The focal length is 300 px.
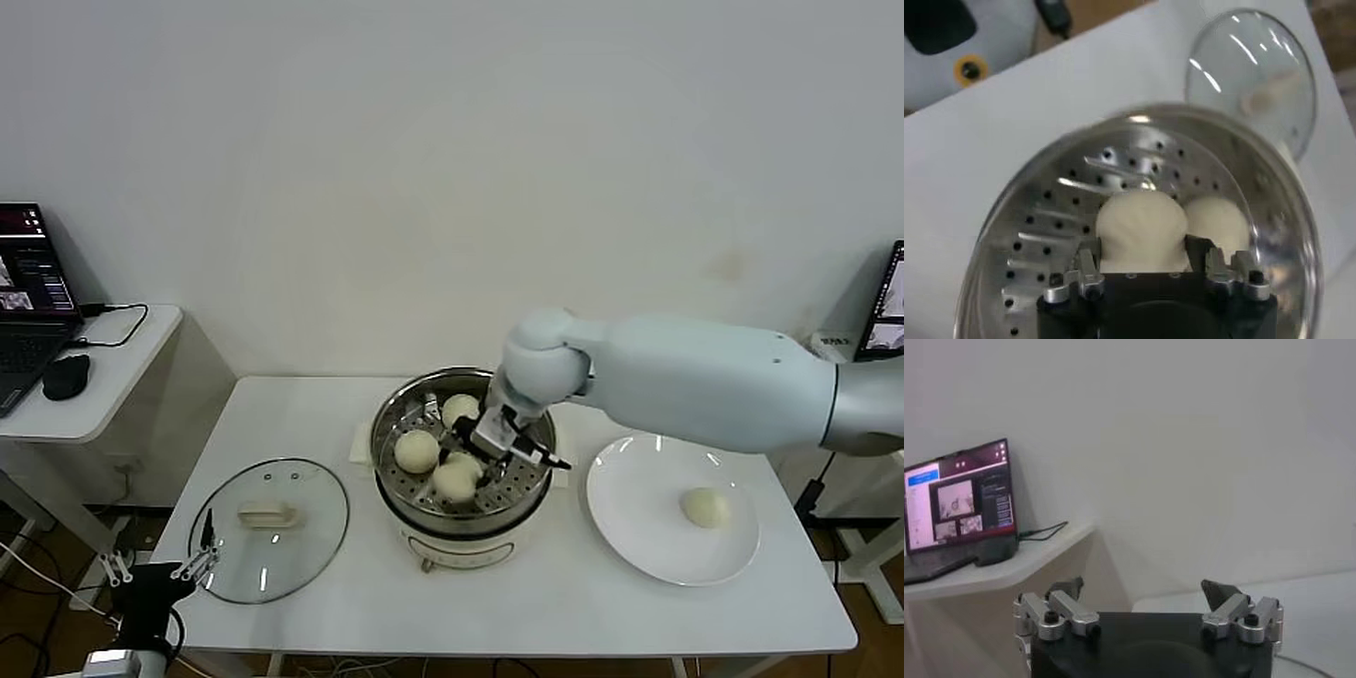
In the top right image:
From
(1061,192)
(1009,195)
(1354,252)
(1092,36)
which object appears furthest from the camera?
(1354,252)

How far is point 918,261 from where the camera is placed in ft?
1.143

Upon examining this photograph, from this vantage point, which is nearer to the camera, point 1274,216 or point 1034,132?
point 1274,216

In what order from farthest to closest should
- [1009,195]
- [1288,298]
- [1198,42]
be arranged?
[1198,42] → [1288,298] → [1009,195]

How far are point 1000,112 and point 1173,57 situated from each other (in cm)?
27.2

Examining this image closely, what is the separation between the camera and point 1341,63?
1.298 metres

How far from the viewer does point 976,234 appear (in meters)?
0.372

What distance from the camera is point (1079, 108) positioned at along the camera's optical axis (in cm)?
42.3

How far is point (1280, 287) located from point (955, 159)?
39.1cm

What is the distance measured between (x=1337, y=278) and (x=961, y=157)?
69.7 centimetres

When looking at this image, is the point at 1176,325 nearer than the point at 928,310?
Yes

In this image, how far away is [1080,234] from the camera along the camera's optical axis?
26.5 cm

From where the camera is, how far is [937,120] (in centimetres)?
36.0

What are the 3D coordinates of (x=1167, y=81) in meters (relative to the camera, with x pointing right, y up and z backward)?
(0.059, 0.137, -0.475)

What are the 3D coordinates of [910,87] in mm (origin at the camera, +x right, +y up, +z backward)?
(-582, 215, -801)

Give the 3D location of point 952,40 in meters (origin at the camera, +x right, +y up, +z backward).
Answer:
(-0.467, 0.339, -0.798)

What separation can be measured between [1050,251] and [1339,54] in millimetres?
1527

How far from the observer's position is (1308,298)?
277mm

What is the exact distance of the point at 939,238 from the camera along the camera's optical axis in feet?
1.170

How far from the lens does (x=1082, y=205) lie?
0.874 ft

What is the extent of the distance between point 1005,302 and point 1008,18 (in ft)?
2.789

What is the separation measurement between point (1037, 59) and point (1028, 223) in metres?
0.249

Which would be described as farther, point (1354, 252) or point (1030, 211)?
point (1354, 252)
